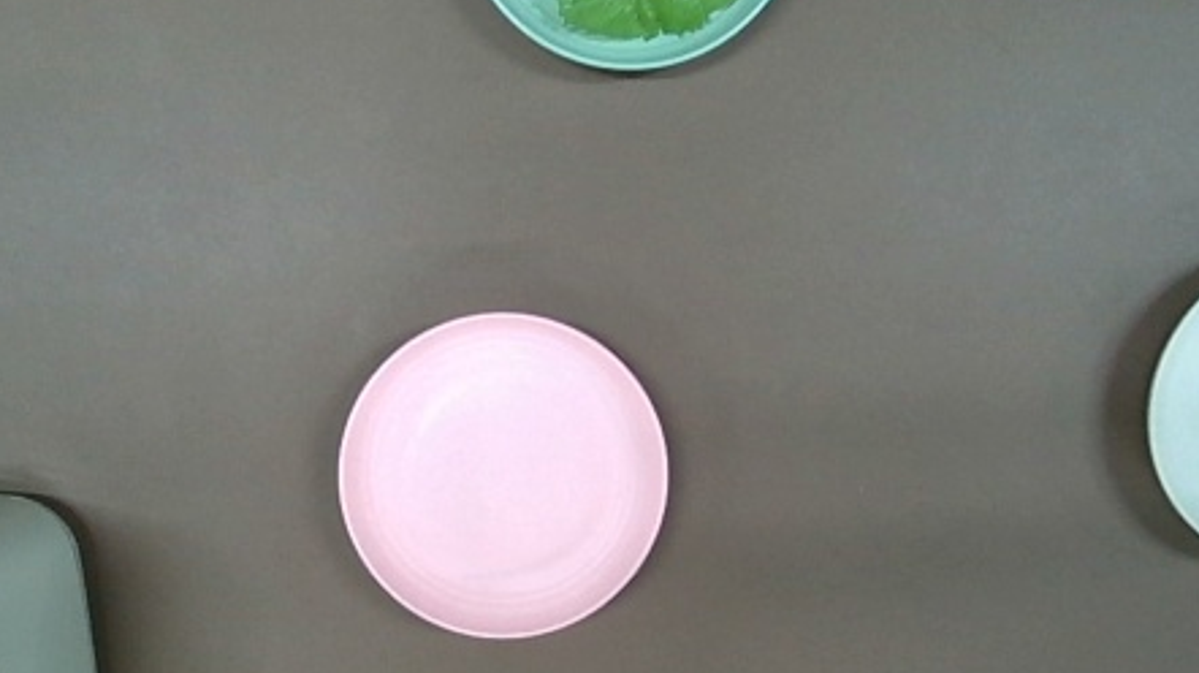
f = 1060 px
Operator: how wide would u say the pink plate is
Answer in a sentence.
Robot: It measures about 20.0 cm.
Operator: Checking: how far is the pink plate from my camera right now? Tell me briefly.
Robot: Close to 65.5 cm.
